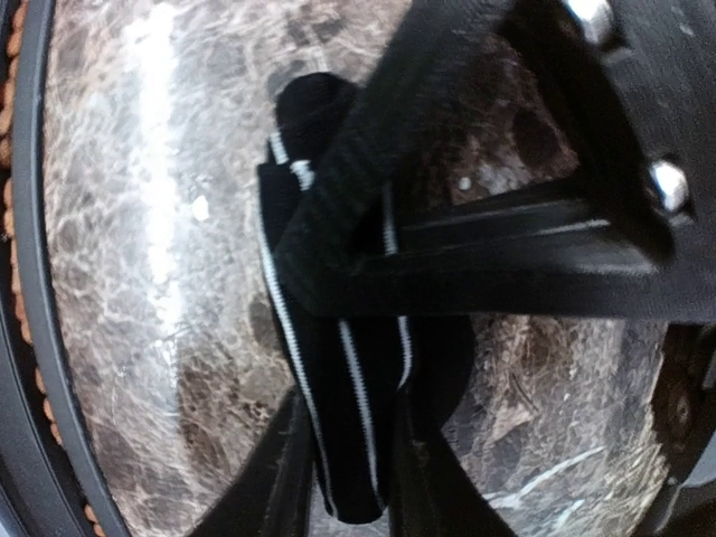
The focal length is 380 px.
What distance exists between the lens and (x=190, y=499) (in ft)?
0.303

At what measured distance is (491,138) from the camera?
0.091 meters

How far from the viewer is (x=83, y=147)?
0.238 ft

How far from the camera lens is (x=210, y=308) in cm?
8.5

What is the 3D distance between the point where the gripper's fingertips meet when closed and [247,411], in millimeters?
29

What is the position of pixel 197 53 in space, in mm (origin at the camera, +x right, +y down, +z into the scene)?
(-34, -50, 74)

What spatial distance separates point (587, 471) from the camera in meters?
0.123

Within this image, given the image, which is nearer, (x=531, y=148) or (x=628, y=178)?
(x=628, y=178)

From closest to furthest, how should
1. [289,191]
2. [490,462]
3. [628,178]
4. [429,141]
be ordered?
[628,178], [289,191], [429,141], [490,462]

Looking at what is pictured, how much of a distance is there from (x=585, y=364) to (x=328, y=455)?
0.299 ft

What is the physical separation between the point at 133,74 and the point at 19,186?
41 millimetres

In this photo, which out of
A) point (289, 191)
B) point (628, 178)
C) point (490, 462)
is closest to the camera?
point (628, 178)

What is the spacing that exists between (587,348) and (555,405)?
0.022 m

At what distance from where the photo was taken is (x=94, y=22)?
2.64 inches

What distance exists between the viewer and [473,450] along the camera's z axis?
0.107 m

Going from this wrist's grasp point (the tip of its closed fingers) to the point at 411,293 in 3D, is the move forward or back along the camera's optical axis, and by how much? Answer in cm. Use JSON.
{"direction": "back", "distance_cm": 2.0}

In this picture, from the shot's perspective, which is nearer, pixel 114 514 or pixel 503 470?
pixel 114 514

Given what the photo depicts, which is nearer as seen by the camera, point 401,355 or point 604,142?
point 604,142

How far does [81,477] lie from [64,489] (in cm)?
1.4

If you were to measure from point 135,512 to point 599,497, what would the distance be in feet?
0.622

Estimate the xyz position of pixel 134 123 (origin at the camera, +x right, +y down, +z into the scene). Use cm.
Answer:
(-4.9, -3.3, 7.4)

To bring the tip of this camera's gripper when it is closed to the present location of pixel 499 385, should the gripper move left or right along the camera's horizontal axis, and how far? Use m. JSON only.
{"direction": "right", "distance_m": 0.044}

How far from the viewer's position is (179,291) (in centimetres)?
8.3

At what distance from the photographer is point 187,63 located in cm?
7.4

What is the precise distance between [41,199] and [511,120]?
12.2 cm

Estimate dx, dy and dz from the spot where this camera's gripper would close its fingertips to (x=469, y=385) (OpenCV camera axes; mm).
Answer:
(34, 3, 21)

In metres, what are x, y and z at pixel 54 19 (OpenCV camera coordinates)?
(-0.075, -0.064, 0.064)
